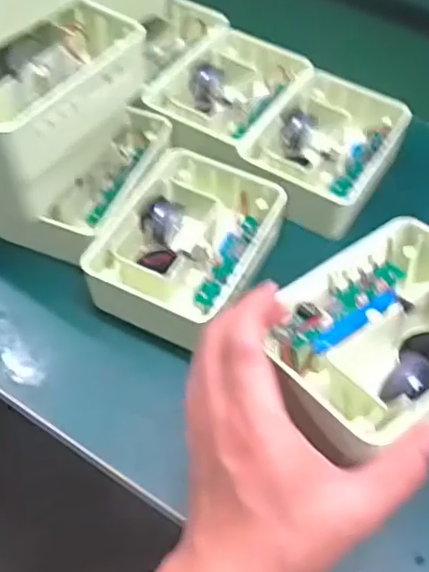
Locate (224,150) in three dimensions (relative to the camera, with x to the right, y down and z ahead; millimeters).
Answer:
(9, -113, 501)

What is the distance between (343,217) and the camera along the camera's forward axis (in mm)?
494

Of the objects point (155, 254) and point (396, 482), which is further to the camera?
point (155, 254)

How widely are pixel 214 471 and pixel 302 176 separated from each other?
29.5 centimetres

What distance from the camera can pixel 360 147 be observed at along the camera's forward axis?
0.533 meters

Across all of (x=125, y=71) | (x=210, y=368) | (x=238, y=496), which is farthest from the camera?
(x=125, y=71)

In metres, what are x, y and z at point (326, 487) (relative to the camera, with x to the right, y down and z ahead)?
(0.051, 0.091, 0.275)

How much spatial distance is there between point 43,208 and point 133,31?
143mm

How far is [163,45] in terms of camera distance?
0.610 m

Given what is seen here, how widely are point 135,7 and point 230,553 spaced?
489 mm

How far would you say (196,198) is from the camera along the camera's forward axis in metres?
0.495

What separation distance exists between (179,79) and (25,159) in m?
0.225

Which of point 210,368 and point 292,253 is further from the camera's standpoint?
point 292,253

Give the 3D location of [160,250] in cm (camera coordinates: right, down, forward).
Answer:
(-4.3, -2.9, 48.2)

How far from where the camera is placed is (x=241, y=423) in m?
0.272

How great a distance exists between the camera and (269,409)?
27.7cm

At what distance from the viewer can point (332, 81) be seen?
557 mm

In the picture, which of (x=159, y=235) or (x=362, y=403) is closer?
(x=362, y=403)

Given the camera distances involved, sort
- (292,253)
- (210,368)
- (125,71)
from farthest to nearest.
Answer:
(292,253) → (125,71) → (210,368)

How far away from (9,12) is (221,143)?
0.184 metres

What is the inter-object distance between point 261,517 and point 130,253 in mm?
258

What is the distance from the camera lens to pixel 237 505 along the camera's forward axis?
271 millimetres

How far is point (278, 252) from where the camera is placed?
1.687ft
